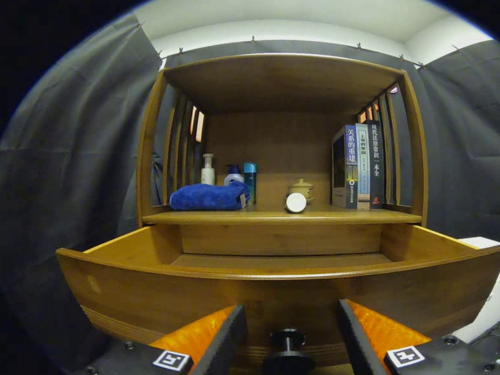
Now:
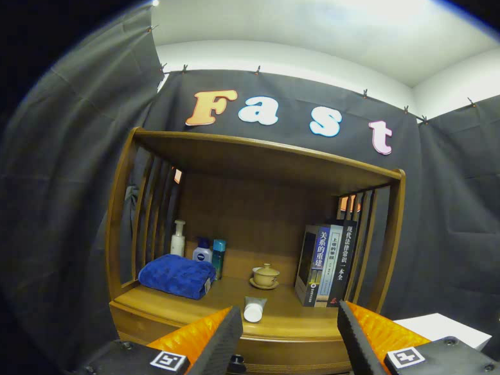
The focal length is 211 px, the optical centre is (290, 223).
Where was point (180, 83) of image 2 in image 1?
[178, 62]
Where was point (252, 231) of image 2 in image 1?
[281, 154]
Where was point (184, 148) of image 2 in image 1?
[206, 73]
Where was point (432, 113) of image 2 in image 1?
[427, 60]
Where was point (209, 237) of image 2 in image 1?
[238, 163]
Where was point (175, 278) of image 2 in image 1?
[209, 190]
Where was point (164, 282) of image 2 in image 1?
[198, 197]
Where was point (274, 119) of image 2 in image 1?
hidden
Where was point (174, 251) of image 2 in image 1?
[205, 181]
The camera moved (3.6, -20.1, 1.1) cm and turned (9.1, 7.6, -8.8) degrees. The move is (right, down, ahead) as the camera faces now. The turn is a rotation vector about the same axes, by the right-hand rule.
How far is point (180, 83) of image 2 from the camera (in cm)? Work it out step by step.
Same point in image 1: (178, 62)
Lens distortion: too large to triangulate
Depth: about 108.1 cm
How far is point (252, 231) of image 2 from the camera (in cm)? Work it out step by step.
Same point in image 1: (281, 154)
Lens distortion: too large to triangulate
Depth: about 70.2 cm
